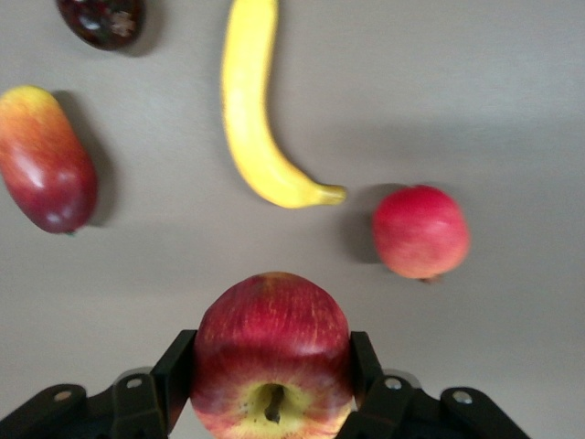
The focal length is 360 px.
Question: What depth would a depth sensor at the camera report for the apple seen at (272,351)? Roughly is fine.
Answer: around 13 cm

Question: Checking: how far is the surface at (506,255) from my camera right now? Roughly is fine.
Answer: around 35 cm

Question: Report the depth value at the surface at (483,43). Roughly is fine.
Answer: around 30 cm

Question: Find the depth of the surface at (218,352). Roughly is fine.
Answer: around 13 cm

